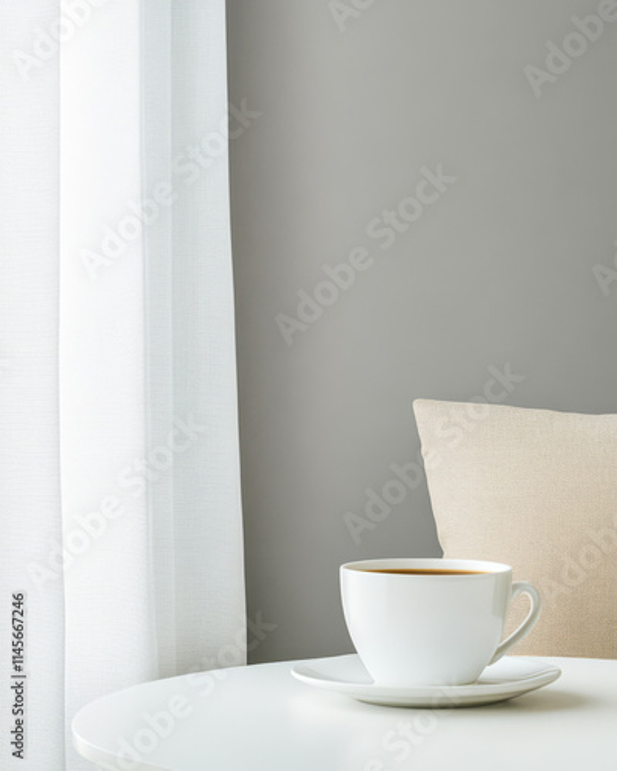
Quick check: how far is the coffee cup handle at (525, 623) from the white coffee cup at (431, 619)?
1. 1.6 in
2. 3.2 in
2. 3.2 in
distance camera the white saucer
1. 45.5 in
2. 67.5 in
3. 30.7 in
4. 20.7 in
3. 30.7 in
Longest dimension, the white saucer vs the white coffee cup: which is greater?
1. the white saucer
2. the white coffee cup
1. the white saucer
